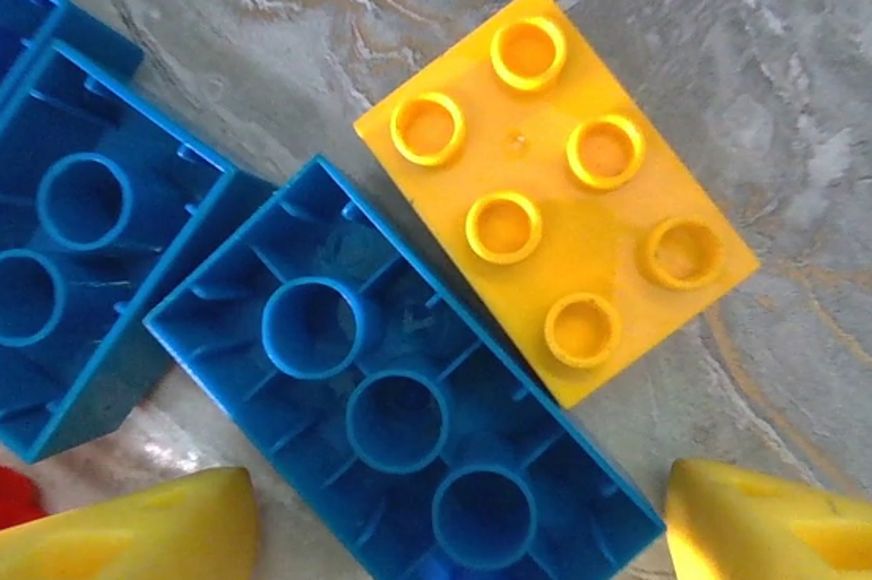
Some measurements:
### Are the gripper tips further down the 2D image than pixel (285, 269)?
yes

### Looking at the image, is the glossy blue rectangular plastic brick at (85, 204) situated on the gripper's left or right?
left

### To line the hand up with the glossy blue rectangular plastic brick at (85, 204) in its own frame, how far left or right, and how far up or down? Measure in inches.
2.2 in to the left, 1.6 in up

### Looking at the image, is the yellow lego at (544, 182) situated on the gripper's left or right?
right

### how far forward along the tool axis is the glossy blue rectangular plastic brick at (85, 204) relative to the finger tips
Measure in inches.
0.6 in

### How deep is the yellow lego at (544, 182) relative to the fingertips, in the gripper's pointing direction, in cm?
0.7 cm

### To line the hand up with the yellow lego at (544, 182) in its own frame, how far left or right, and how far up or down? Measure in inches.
0.4 in to the right, 1.9 in up

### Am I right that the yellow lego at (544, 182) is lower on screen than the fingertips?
no

